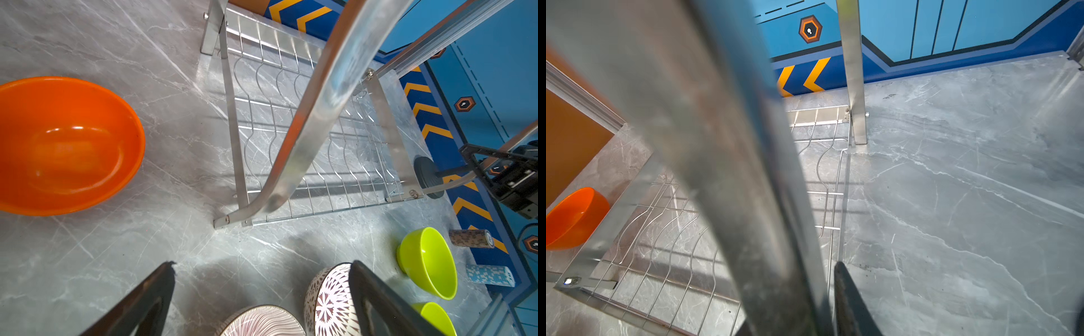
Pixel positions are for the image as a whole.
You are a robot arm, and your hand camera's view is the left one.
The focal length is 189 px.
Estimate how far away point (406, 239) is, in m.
0.365
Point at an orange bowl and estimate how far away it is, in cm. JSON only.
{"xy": [67, 145], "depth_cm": 17.5}
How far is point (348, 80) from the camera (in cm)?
7.2
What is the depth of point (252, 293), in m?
0.231
